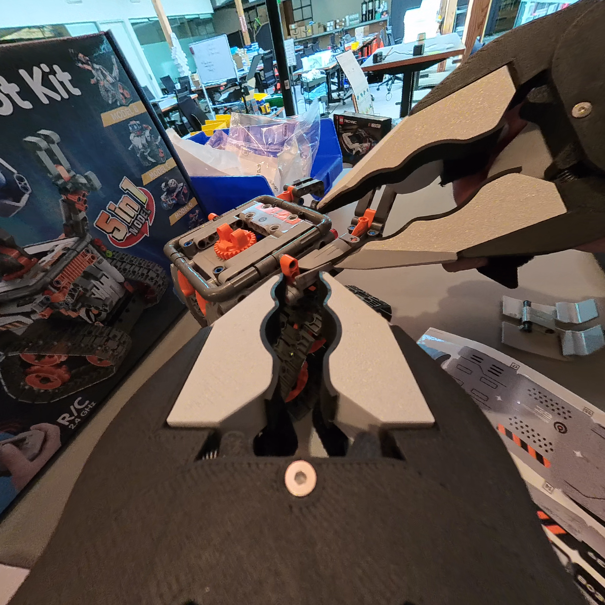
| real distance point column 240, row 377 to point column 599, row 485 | 19.9 cm |
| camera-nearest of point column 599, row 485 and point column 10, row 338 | Point column 599, row 485 |
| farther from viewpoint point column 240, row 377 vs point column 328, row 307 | Point column 328, row 307 |
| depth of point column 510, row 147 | 12.2 cm |
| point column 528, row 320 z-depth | 20.4 cm |
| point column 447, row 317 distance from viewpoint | 23.5 cm |
